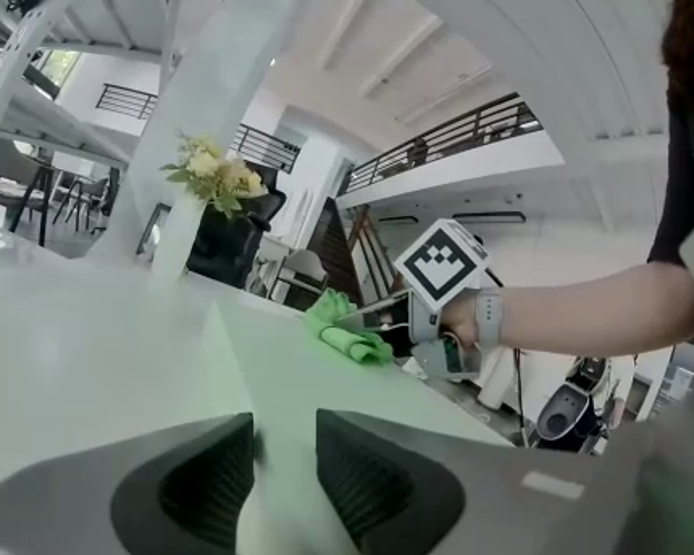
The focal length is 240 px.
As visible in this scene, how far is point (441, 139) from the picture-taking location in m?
4.166

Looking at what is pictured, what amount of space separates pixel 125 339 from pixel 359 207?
19.024 ft

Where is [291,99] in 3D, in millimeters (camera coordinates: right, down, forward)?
(-1116, -4278, 5036)

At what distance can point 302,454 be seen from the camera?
0.096 metres

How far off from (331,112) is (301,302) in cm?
483.1

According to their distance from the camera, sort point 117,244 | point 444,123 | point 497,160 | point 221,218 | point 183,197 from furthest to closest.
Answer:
point 444,123 → point 497,160 → point 221,218 → point 117,244 → point 183,197

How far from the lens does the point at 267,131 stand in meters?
5.341

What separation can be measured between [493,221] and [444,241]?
14.466ft

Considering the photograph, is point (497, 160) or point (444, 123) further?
point (444, 123)

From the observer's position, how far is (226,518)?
58mm

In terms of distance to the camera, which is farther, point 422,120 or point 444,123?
point 422,120

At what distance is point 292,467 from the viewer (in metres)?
0.089

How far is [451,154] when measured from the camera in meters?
3.776

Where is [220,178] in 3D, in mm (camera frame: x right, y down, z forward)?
(-239, -201, 417)

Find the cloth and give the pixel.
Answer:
[344, 334]

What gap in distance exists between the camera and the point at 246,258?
1.242 metres

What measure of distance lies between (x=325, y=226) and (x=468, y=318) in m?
2.780

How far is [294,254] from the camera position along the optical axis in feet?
8.736
